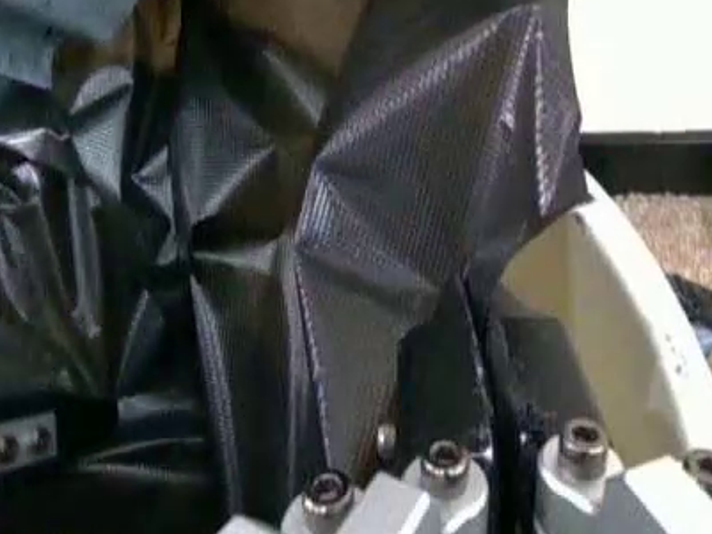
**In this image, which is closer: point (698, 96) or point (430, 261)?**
Point (430, 261)

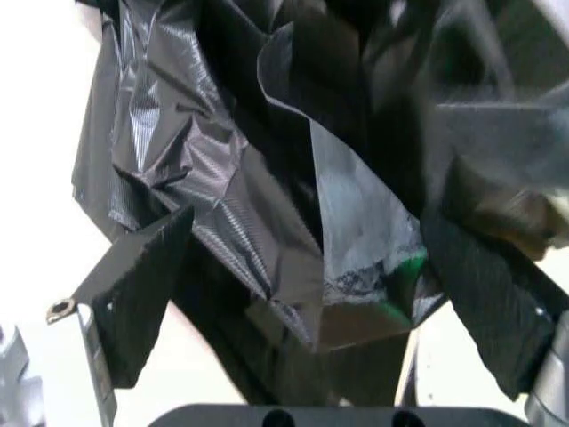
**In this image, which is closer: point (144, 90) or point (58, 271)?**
Point (144, 90)

